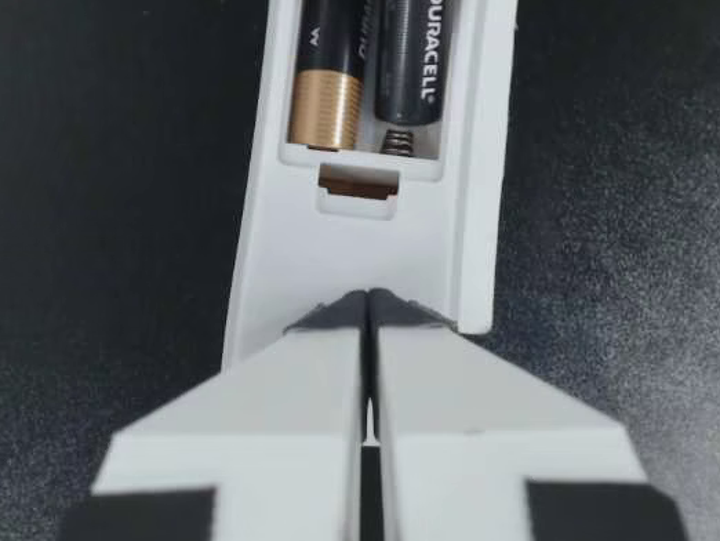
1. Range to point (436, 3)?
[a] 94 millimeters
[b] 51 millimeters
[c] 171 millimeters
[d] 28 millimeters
c
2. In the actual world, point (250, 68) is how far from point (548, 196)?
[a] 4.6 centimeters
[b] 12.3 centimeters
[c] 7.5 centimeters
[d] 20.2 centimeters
c
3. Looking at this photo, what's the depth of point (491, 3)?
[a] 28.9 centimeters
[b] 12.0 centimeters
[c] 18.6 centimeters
c
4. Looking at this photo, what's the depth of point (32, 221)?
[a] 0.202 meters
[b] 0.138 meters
a
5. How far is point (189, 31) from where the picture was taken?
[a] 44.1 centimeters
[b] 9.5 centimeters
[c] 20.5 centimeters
c
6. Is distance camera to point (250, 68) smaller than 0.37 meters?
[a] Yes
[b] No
a
